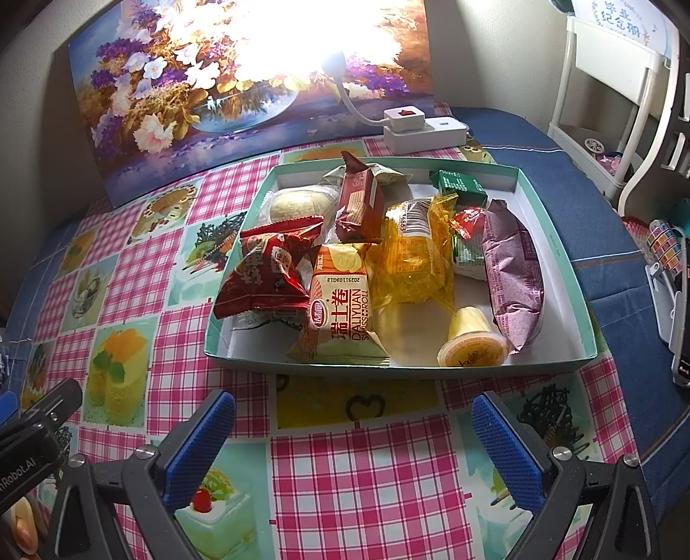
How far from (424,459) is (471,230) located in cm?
17.2

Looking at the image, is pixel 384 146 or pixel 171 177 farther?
pixel 171 177

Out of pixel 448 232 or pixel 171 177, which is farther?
pixel 171 177

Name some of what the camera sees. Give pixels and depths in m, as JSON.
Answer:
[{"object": "counter", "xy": [360, 491], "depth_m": 0.144}]

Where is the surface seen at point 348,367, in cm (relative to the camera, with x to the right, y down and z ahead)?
(0.2, 5.2, 16.5)

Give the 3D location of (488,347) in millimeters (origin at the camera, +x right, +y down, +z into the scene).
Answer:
(89, 40, 158)

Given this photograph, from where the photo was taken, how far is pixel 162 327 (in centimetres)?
23.8

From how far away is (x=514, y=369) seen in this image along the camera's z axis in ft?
0.509

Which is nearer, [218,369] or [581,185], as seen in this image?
[218,369]

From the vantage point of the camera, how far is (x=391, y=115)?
0.324 metres

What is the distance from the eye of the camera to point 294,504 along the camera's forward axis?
0.463 feet

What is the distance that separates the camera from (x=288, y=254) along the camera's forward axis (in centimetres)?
18.2

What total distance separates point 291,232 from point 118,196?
450 mm

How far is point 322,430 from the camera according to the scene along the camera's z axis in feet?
0.566

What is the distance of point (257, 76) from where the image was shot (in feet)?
1.062

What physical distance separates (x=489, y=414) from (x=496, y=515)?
11.8cm

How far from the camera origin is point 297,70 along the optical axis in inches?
12.78

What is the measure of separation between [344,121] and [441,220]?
0.267 m
